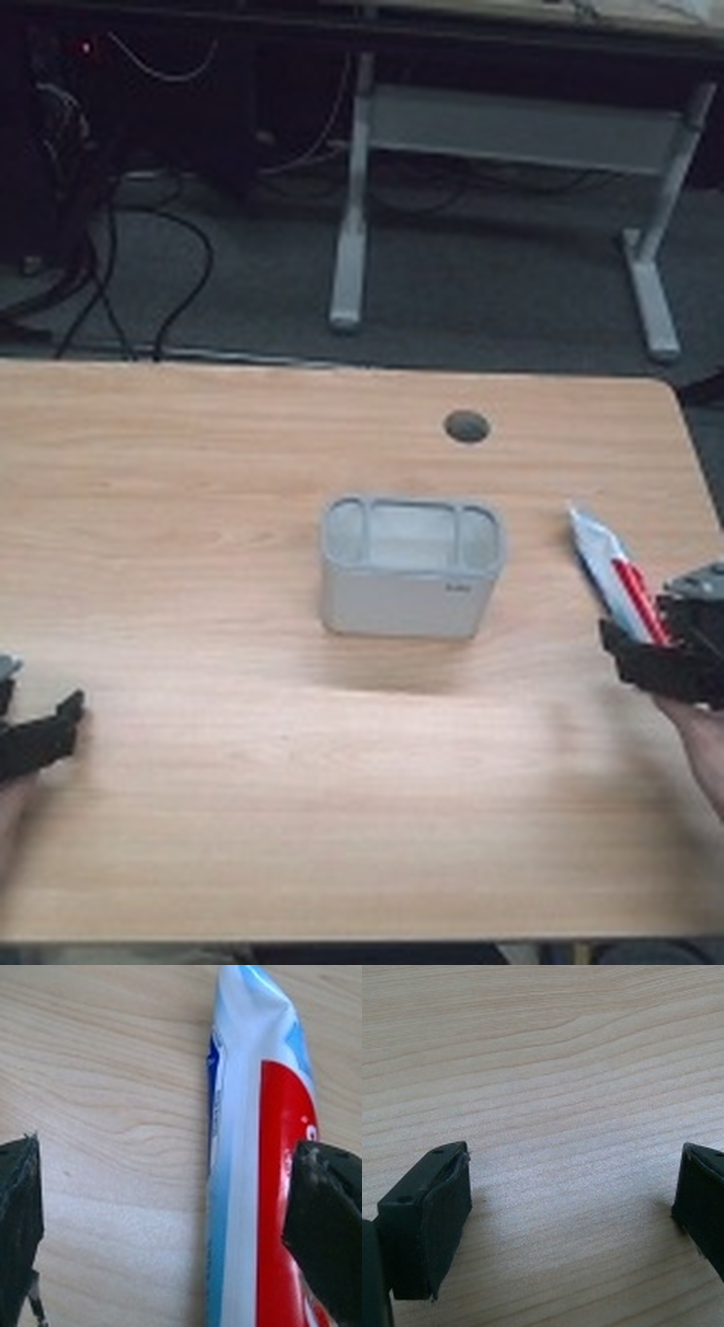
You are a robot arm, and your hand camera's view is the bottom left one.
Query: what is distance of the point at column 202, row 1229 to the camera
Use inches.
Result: Around 7.2 in.
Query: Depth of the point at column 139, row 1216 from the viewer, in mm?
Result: Around 182 mm.
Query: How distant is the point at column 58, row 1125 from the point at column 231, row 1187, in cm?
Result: Around 7.8 cm.
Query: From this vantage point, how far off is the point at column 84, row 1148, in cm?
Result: Around 19.3 cm.
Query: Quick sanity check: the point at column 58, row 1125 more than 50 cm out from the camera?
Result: No.
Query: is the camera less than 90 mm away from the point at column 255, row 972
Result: No.
